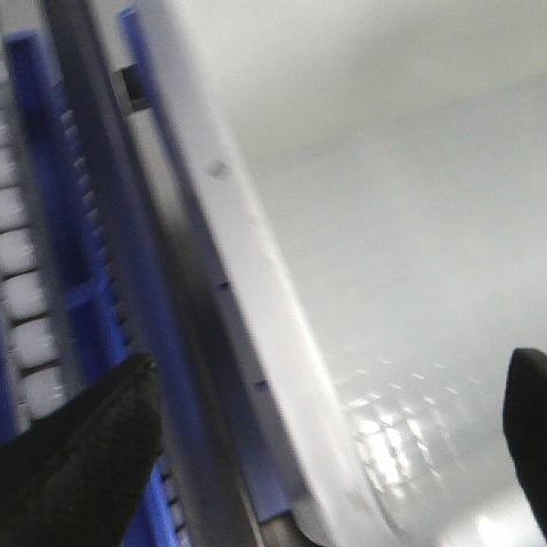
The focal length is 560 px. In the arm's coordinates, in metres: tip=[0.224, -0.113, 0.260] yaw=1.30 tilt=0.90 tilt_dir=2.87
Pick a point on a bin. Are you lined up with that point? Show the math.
Bin: pixel (463, 228)
Going straight down, the gripper lands at: (331, 432)
Gap right in the picture ≈ 0.108 m
Gap up in the picture ≈ 0.196 m
Picture right, in the arm's axes = (cos(yaw), sin(yaw)) = (cos(1.30), sin(1.30)) = (0.267, 0.964)
Picture up, in the arm's axes = (-sin(yaw), cos(yaw)) = (-0.964, 0.267)
Move = gap right × picture right + gap up × picture up = 0.108 × (0.267, 0.964) + 0.196 × (-0.964, 0.267) = (-0.160, 0.156) m
New position = tip + move = (0.224, -0.113) + (-0.160, 0.156) = (0.064, 0.043) m
Distance to move = √((-0.160)² + 0.156²) = 0.223 m
Lined up (within 0.02 m)? 0.223 ≥ 0.02, so no
